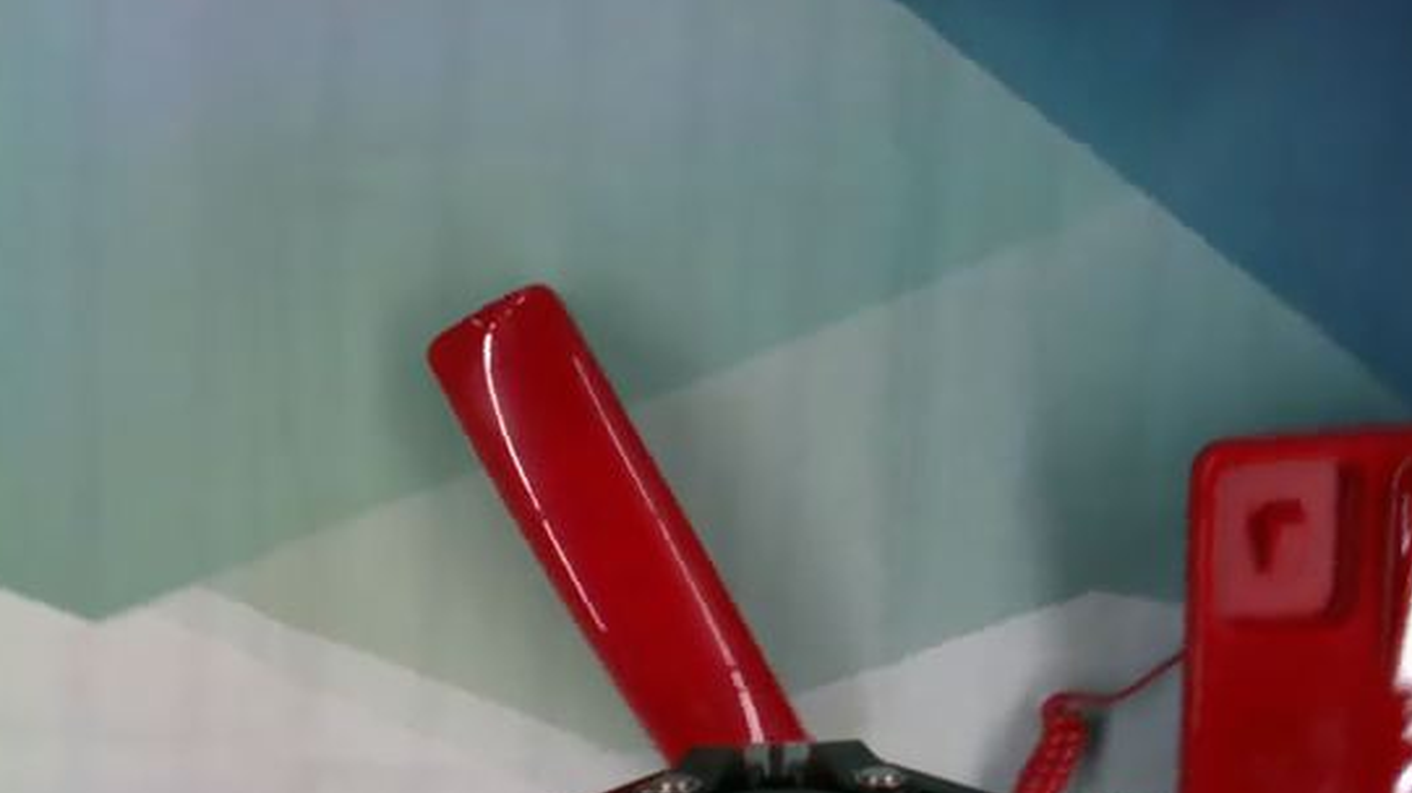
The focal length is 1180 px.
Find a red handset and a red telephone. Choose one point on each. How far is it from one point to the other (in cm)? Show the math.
Red handset: pixel (533, 403), depth ≈ 37.5 cm
Red telephone: pixel (1397, 718), depth ≈ 34.4 cm
Offset across the image ≈ 27.4 cm
Depth offset = 37.5 − 34.4 = 3.1 cm
Total distance = √(offset across the image² + depth offset²) = √(27.4² + 3.1²) = 27.6 cm
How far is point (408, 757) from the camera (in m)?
0.407
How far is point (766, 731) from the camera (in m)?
0.380
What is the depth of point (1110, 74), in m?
0.416
